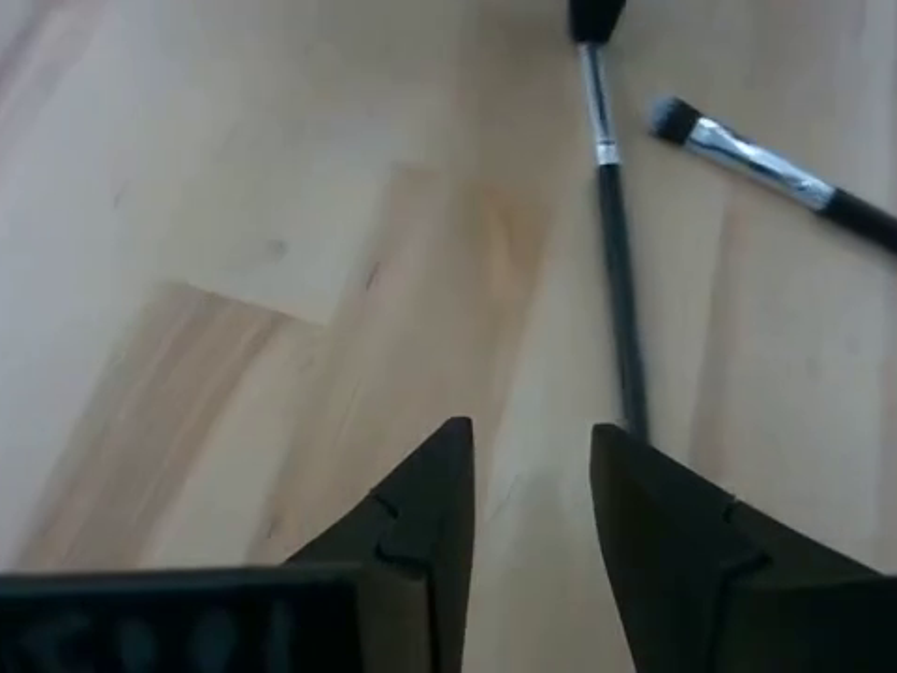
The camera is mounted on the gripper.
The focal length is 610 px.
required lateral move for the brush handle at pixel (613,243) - right
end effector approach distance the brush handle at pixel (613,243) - 5.1 cm
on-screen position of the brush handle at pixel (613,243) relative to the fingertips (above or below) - above
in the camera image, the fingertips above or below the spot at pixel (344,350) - below
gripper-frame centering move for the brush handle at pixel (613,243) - 2.1 cm right, 2.7 cm up
